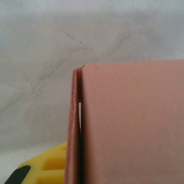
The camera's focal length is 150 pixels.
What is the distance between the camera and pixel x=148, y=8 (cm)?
approx. 19.1 centimeters
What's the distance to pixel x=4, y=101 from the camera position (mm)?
approx. 126 millimeters
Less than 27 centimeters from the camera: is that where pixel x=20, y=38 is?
yes
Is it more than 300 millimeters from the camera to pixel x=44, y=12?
no
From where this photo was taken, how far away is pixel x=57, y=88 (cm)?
approx. 14.2 centimeters
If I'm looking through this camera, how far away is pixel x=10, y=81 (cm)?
approx. 13.0 centimeters
